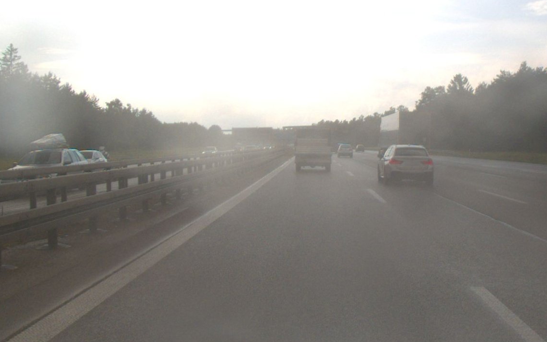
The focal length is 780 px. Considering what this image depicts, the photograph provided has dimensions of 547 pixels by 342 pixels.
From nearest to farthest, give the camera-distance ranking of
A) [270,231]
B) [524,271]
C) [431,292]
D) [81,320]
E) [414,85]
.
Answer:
1. [81,320]
2. [431,292]
3. [524,271]
4. [270,231]
5. [414,85]

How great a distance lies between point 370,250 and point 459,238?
8.06 feet

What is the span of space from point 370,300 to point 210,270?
2.46 meters

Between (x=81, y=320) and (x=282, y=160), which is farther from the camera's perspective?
(x=282, y=160)

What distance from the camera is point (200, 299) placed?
7.88 m

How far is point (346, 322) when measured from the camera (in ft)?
22.0

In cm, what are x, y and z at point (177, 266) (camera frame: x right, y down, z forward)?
(-119, 113, 984)

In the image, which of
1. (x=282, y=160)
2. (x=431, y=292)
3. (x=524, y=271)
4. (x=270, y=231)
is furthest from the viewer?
(x=282, y=160)

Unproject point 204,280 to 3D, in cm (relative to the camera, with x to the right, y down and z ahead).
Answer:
(-77, 118, 895)

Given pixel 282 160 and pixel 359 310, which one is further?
pixel 282 160

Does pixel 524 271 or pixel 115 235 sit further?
pixel 115 235

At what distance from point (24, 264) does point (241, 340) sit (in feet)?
16.4

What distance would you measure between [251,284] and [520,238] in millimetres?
5931

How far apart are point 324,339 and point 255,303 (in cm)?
142

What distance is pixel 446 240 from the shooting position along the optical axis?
1235cm

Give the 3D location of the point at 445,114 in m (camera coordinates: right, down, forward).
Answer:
(13.41, -4.18, 59.77)

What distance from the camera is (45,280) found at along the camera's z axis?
29.3 feet

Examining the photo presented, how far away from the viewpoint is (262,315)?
7.18m

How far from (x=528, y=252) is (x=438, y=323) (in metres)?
4.66

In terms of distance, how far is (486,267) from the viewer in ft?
31.2

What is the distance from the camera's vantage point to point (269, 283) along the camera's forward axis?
28.6 feet

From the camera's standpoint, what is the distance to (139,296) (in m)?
8.28

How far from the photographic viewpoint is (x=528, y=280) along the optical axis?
869cm
